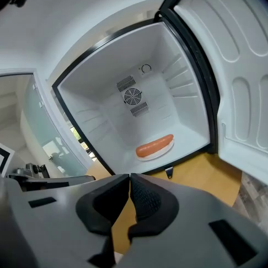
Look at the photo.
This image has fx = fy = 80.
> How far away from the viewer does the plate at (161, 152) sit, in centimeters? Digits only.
31.9
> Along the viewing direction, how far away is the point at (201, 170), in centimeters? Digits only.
22.2
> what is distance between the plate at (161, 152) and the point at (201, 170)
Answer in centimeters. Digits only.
15.7
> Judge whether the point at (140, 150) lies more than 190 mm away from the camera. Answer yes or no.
yes
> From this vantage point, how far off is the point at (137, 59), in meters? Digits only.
0.279
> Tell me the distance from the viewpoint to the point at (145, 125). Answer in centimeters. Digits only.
43.8
